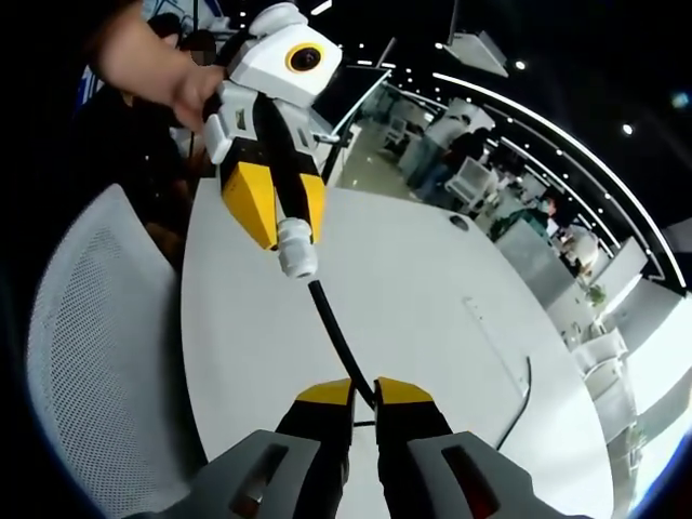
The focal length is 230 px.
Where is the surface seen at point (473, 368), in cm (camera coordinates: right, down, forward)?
(23.0, 19.6, 38.2)

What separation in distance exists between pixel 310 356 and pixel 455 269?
19.57 inches

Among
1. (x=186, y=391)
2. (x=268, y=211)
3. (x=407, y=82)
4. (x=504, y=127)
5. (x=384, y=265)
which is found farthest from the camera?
(x=407, y=82)

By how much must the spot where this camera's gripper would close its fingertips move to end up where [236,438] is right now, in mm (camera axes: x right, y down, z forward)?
(-134, 120, 44)

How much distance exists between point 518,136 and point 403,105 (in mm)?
2897

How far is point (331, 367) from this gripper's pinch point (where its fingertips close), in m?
0.18

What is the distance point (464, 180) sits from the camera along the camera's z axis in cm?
258.2

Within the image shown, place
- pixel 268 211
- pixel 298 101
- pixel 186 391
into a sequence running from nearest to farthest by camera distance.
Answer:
pixel 268 211, pixel 298 101, pixel 186 391

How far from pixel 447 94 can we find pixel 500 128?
59.82 inches

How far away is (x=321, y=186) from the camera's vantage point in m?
0.15

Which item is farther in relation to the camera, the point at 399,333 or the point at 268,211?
the point at 399,333

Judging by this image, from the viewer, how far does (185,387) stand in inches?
7.52

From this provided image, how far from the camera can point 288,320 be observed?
1.004 feet

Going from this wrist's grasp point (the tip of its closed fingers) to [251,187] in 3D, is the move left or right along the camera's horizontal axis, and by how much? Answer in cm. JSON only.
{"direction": "left", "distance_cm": 5.8}

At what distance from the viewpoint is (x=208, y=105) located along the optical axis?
10.0 cm

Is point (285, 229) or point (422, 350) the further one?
point (422, 350)

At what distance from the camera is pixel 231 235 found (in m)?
0.37

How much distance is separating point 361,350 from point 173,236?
620 millimetres

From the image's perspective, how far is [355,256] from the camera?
467 mm

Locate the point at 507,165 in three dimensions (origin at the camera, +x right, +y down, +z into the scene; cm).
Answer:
(230.6, -158.0, 269.0)

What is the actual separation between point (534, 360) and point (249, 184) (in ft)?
2.52

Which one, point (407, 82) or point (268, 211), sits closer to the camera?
point (268, 211)

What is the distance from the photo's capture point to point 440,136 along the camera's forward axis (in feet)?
10.11

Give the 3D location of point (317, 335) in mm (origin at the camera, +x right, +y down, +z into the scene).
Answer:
(-56, 94, 309)

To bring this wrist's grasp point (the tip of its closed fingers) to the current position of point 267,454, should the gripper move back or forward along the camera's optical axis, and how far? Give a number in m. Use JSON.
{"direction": "back", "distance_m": 0.082}

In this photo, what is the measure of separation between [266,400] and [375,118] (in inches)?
232.19

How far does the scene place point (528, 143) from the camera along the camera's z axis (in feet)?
12.16
